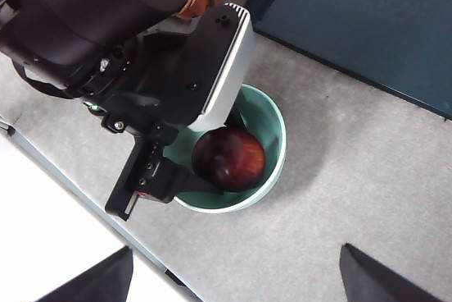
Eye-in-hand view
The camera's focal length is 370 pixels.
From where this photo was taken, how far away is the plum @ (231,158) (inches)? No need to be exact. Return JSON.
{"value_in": 12}
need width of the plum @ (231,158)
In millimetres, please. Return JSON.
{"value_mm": 66}
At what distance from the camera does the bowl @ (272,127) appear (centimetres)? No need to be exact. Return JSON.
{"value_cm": 33}
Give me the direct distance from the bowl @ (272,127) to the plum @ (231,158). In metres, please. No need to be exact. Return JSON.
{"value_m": 0.05}
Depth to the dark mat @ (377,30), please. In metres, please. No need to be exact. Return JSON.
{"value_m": 0.36}
